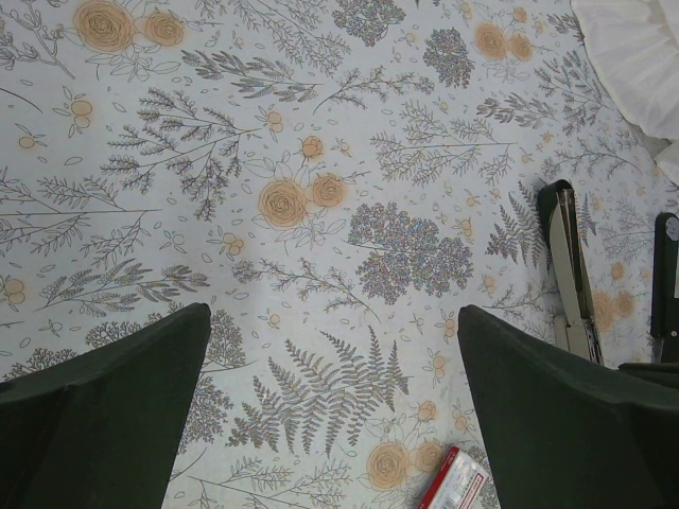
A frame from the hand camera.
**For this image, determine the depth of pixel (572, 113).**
46.1cm.

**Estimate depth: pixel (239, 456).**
30.8cm.

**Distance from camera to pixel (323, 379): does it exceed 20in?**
No.

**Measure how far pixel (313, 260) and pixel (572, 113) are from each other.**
34.9cm.

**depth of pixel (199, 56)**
32.2cm.

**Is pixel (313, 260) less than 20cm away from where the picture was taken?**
No.

